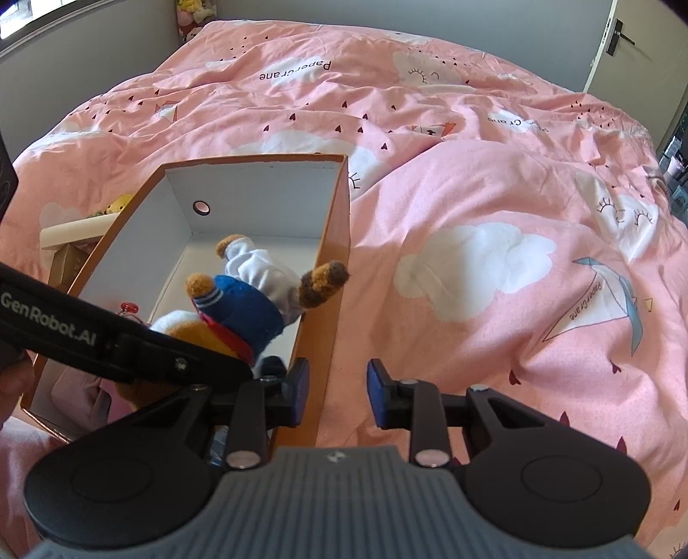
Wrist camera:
farther target (the dog at x=250, y=305, the box at x=258, y=161) = the box
the pink duvet at x=473, y=172 range from camera = 343 mm
estimated 3D distance, the box at x=258, y=161 to the cream block at x=73, y=230 = 259 mm
range to the surface at x=202, y=478 = 47 mm
distance from camera to the surface at x=605, y=231 = 340 mm
dist the pink duvet at x=473, y=172 to the dog at x=250, y=305 = 313 mm
the surface at x=147, y=320 range from camera = 313 mm
